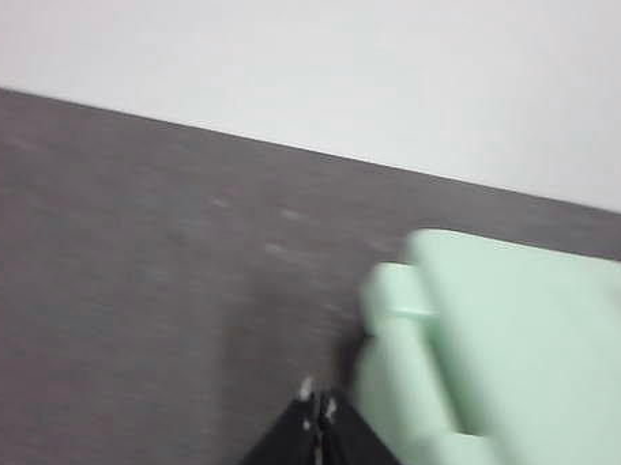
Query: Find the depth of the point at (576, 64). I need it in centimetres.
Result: 72.0 centimetres
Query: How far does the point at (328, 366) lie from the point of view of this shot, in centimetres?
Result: 36.6 centimetres
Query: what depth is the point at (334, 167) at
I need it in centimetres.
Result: 70.1 centimetres
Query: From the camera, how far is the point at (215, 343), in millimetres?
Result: 361 millimetres
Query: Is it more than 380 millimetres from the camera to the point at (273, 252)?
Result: Yes
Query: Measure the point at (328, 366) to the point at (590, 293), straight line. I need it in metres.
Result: 0.152 metres
